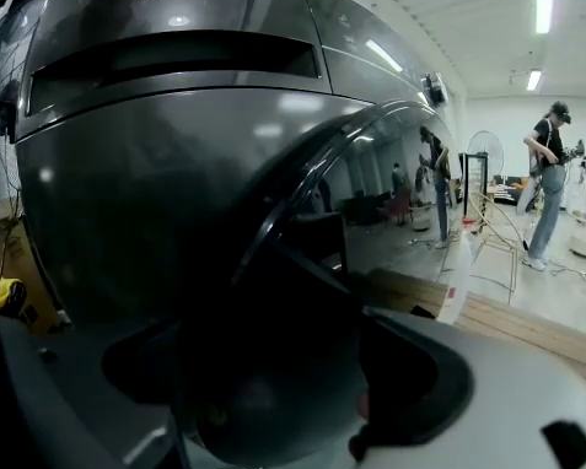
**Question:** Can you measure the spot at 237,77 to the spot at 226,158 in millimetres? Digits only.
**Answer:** 50

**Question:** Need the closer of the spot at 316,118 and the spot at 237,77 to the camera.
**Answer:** spot at 237,77

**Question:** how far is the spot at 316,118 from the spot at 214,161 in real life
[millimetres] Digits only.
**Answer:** 75

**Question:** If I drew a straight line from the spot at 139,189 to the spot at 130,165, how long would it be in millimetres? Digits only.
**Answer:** 14

